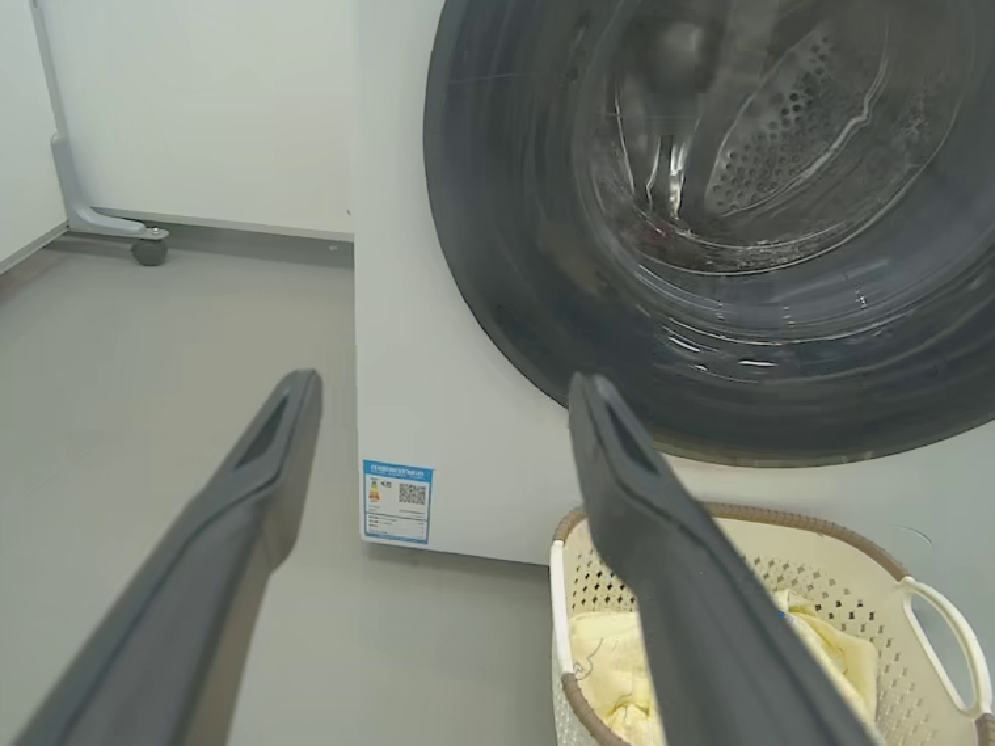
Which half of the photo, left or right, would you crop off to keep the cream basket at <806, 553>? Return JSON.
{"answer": "left"}
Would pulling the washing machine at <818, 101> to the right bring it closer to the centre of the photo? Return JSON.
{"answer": "no"}
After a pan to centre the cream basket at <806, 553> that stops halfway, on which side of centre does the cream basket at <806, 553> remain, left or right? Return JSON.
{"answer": "right"}
